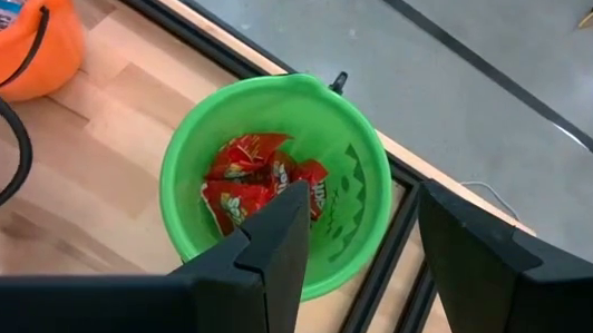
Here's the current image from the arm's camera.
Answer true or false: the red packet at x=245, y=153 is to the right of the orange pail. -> true
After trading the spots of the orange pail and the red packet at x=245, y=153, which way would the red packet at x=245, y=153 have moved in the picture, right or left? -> left
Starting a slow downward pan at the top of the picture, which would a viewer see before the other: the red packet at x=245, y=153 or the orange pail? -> the orange pail
